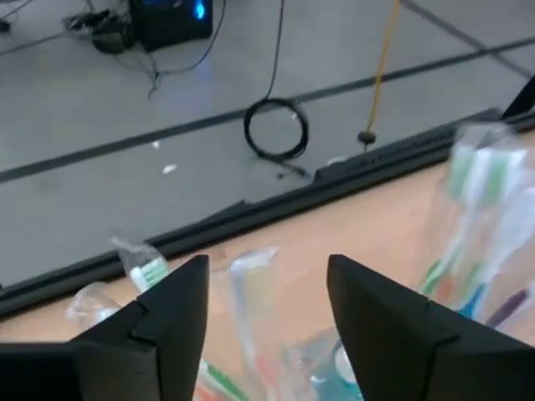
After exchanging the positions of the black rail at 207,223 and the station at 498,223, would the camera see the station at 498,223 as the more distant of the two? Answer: yes
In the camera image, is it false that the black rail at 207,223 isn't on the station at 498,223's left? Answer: yes
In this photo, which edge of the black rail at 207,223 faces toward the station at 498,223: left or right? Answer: right
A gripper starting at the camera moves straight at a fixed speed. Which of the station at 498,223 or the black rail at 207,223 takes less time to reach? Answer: the station
